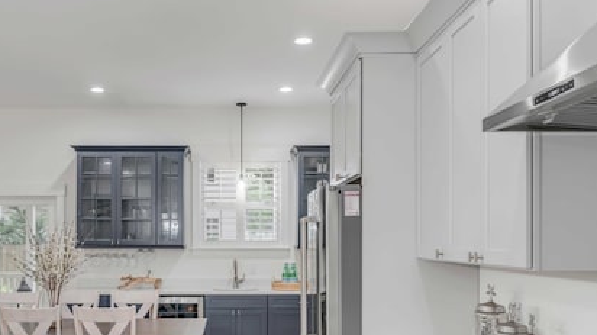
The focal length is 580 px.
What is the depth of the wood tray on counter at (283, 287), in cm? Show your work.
Opposite edges: (270, 285), (300, 287)
Real size ≈ 32.1 cm
Apparent size = √((300 − 270)² + (287 − 285)²) = 30 px
Depth = focal length × real size ÷ apparent size = 580 × 32.1 ÷ 30 = 620.6 cm
